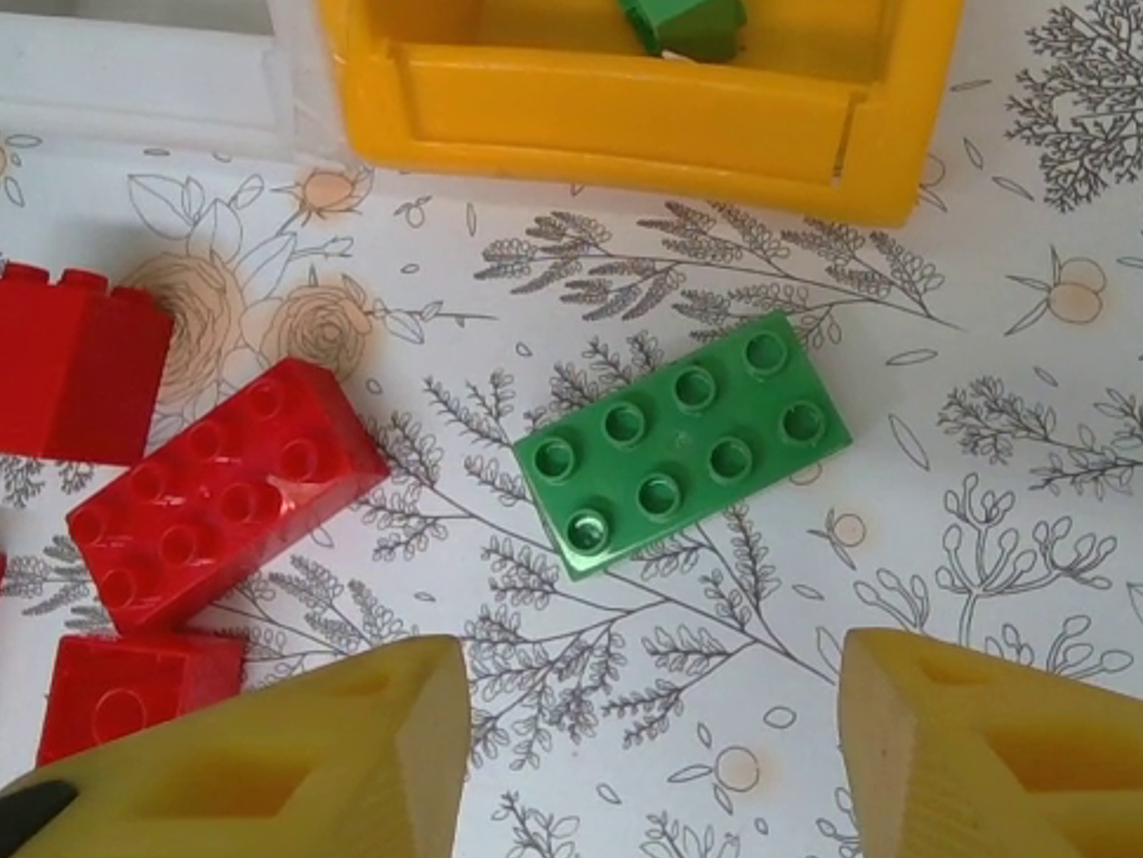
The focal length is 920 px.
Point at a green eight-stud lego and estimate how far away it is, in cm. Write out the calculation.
Location: (684, 446)
Edges: (540, 515), (817, 373)
Apparent size = √((817 − 540)² + (515 − 373)²) = 311 px
True size ≈ 6.3 cm
Depth = focal length × true size / apparent size = 920 × 6.3 / 311 = 18.6 cm
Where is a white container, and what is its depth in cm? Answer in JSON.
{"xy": [71, 93], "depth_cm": 20.8}
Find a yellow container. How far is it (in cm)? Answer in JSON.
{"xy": [639, 135], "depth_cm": 18.4}
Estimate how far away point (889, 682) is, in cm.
7.7
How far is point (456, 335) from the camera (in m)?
0.221
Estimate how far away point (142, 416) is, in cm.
22.5
